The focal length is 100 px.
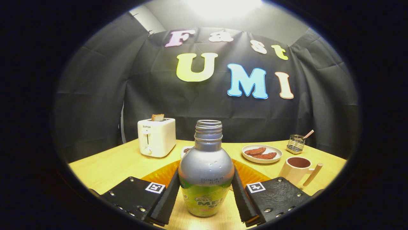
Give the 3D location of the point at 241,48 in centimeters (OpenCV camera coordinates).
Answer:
(30.9, -71.9, 69.3)

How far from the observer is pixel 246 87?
2.280 ft

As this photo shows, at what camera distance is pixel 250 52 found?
2.281 ft

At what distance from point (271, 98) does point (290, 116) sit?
275 mm

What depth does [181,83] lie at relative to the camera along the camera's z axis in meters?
0.69

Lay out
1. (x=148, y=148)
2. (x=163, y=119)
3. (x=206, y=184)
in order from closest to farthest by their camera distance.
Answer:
(x=206, y=184)
(x=148, y=148)
(x=163, y=119)

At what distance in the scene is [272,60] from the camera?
0.70 metres

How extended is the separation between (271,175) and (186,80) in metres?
0.77

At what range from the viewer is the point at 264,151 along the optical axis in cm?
43.0

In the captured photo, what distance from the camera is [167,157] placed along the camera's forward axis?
38.2cm

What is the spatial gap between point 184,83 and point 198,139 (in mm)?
686

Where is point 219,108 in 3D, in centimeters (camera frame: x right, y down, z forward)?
(8.0, -8.8, 69.7)

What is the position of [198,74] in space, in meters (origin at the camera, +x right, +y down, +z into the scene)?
(-0.063, -0.364, 0.689)

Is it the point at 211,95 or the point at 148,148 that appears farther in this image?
the point at 211,95

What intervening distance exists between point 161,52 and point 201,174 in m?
1.03

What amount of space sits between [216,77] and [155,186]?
2.480ft

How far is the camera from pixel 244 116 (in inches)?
27.56

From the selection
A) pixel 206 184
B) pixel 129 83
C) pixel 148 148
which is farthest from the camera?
pixel 129 83

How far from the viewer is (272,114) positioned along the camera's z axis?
2.302 ft

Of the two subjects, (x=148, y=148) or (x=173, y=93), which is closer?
(x=148, y=148)

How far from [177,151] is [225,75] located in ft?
2.12

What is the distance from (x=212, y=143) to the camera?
9.8 cm
